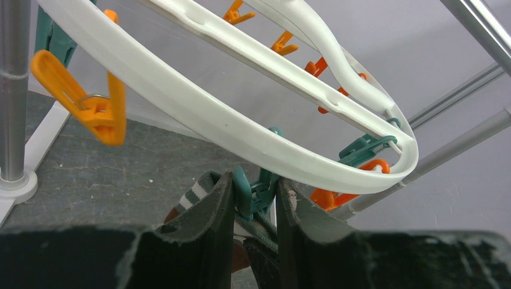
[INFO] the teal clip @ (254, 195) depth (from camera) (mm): 138
